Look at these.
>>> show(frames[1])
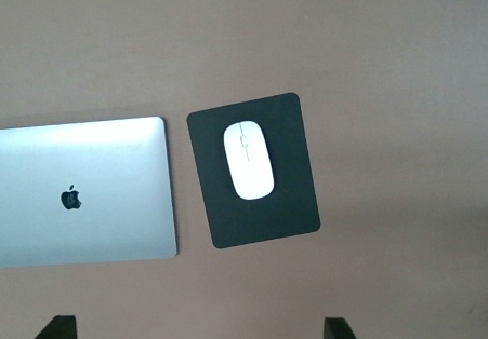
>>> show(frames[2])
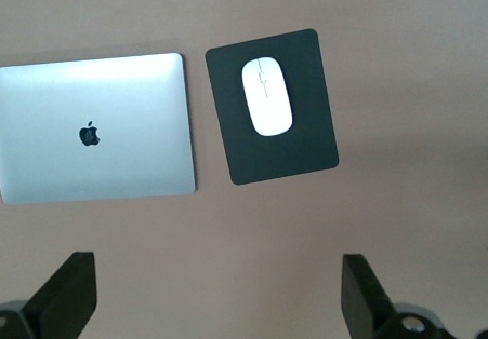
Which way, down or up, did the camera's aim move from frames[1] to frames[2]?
down
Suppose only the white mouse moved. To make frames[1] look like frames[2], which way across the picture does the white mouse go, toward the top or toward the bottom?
toward the top
